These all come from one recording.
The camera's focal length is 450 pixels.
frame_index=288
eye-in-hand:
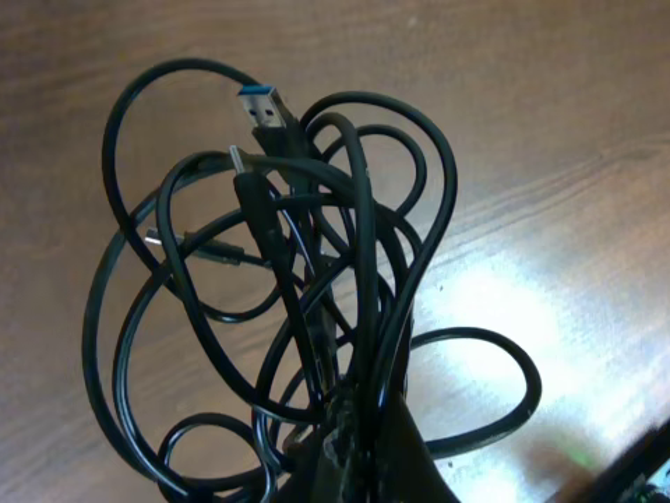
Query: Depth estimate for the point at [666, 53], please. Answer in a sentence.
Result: That's 417 mm.
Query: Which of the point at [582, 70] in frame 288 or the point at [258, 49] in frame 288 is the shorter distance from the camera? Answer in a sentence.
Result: The point at [258, 49] in frame 288 is closest.
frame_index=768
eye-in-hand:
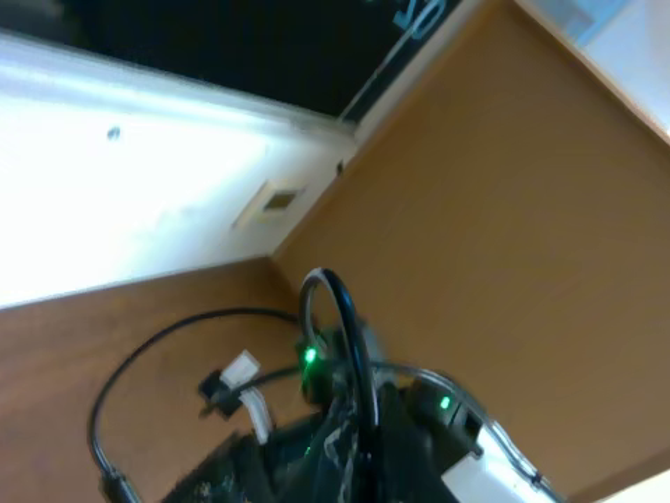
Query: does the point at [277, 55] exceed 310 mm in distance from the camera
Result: Yes.
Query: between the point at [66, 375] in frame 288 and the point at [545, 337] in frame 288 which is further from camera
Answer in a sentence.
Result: The point at [545, 337] in frame 288 is more distant.
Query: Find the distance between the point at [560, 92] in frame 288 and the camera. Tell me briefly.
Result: Somewhere near 367 mm.
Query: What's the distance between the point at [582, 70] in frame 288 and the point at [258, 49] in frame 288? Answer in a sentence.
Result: It's about 283 mm.
